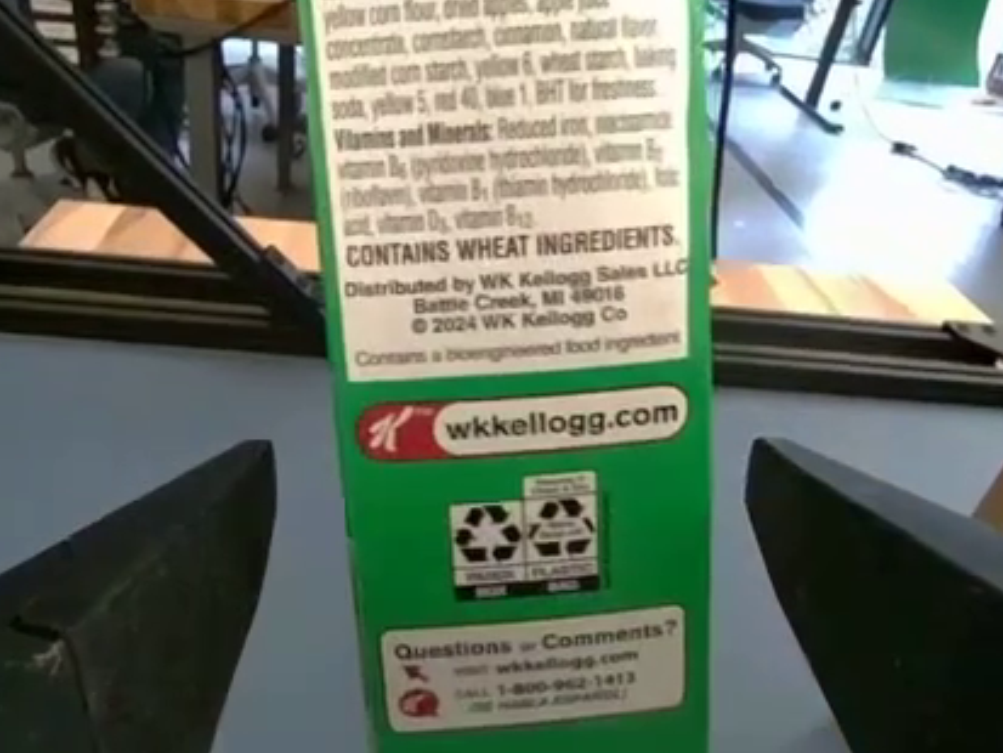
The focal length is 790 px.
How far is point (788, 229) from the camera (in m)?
2.869
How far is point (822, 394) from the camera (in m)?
0.527
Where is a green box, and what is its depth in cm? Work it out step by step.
Location: (501, 27)
Opposite edges: (332, 358), (708, 342)
Apparent span = √((708 - 332)² + (358 - 342)²) = 376 px
Actual span ≈ 4.2 cm
Distance = focal length × actual span / apparent span = 790 × 4.2 / 376 = 8.8 cm
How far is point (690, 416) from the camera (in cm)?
9.0
